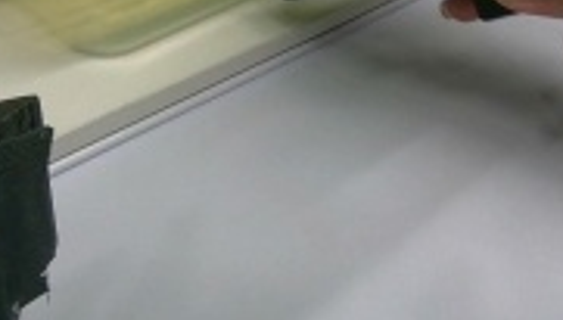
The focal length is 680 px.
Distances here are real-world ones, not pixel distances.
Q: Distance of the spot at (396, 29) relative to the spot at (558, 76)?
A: Around 0.073 m
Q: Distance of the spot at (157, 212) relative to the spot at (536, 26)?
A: Around 0.207 m
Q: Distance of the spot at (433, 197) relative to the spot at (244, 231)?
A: Around 0.066 m
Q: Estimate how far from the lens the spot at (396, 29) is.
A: Around 0.294 m
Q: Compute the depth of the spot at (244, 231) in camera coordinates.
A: Around 0.206 m
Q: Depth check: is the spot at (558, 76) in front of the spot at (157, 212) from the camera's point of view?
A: No
